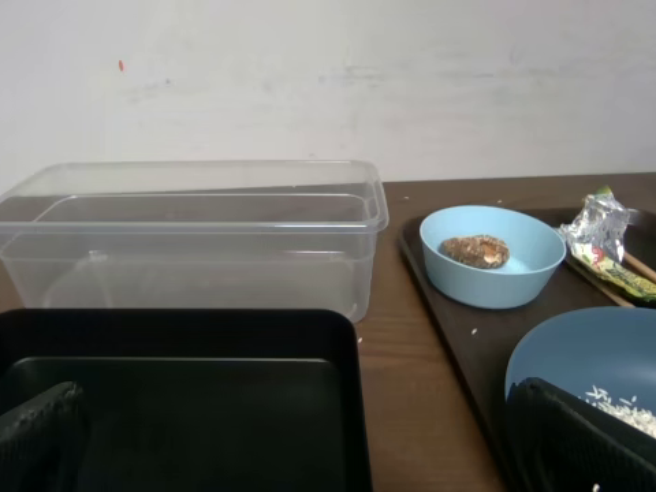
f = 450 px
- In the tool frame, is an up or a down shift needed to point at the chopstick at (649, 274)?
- Down
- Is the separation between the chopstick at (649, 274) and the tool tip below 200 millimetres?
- No
